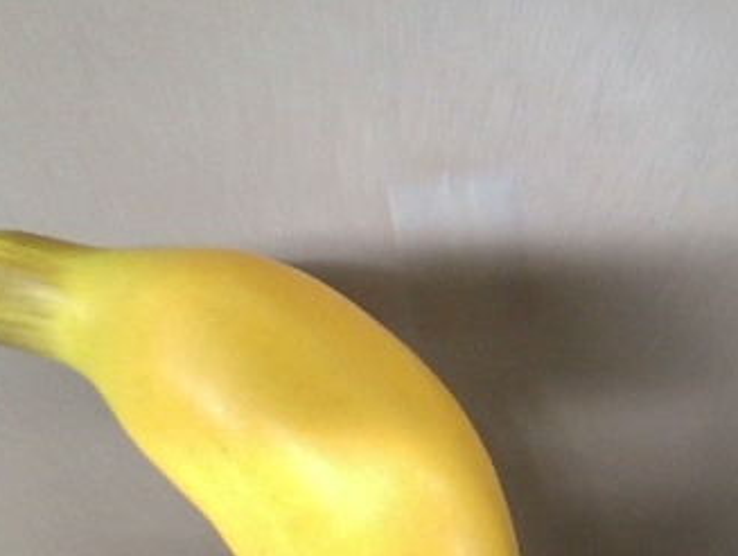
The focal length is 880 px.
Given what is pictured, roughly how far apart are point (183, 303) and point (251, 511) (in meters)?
0.029

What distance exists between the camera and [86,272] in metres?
0.131

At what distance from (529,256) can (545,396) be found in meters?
0.026

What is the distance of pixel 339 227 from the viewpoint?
0.165m

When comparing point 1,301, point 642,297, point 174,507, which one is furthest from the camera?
point 174,507

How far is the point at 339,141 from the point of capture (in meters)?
0.163

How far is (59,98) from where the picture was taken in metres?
0.172

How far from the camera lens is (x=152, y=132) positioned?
169 mm

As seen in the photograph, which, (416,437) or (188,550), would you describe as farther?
(188,550)

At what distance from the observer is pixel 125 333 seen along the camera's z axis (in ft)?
0.402

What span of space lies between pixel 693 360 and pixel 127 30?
0.389 ft

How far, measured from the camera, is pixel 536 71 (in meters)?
0.156

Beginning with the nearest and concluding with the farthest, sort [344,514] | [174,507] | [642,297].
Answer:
[344,514] < [642,297] < [174,507]

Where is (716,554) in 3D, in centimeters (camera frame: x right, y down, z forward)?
(6.7, 5.3, 15.7)

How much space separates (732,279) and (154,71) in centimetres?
11.1

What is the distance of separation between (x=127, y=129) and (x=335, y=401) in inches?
3.17

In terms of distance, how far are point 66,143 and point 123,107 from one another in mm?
13

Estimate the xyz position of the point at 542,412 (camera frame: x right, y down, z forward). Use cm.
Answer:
(3.3, 2.5, 16.1)

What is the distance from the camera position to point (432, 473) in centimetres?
11.3

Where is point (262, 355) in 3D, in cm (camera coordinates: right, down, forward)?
(-1.3, 1.0, 11.6)

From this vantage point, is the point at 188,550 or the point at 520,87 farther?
the point at 188,550

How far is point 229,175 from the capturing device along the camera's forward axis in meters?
0.167

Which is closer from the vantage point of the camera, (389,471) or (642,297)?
(389,471)
